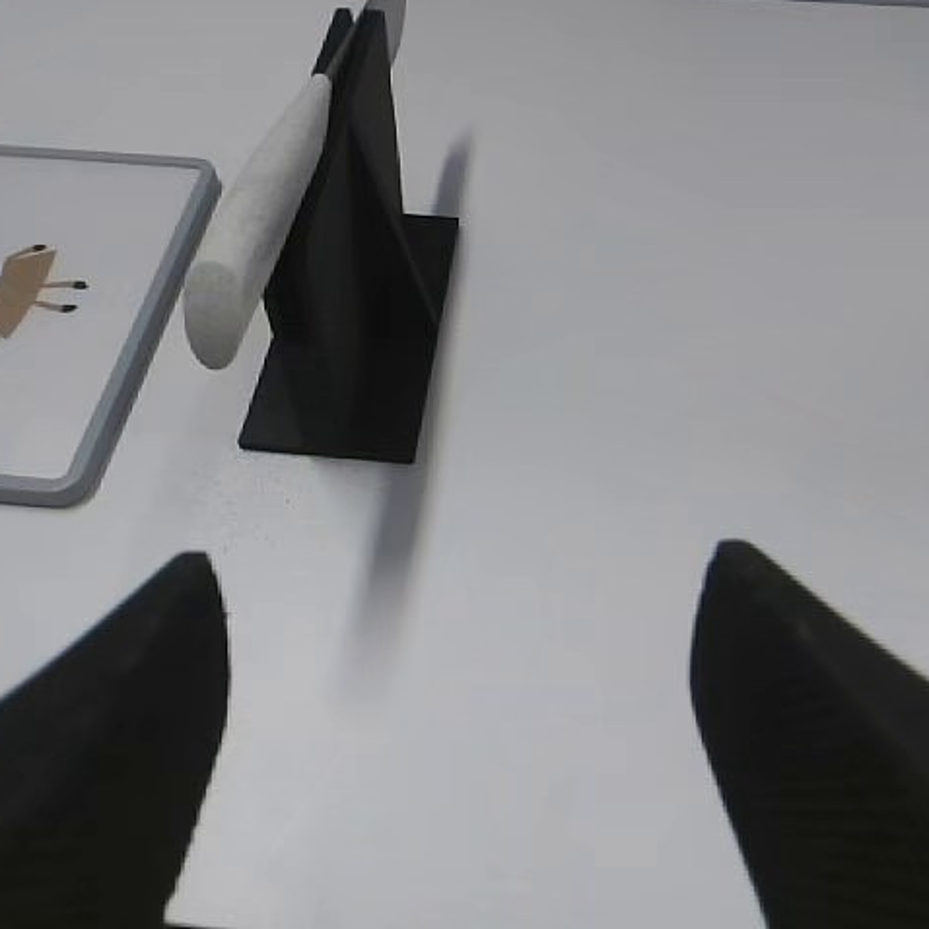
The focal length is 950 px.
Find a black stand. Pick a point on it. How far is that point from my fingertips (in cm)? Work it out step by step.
Where the fingertips would meet: pixel (464, 626), depth ≈ 12.1 cm
Black stand: pixel (360, 282), depth ≈ 40.4 cm
Forward = object depth − fingertip depth = 40.4 − 12.1 = 28.3 cm
Right of the fingertips ≈ -4.7 cm
Down from the fingertips ≈ -8.7 cm
Straight-line distance = √(forward² + right² + down²) = √(28.3² + (-4.7)² + (-8.7)²) = 30.0 cm
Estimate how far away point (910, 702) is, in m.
0.083
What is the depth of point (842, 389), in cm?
43.1
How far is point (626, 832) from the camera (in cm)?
32.3
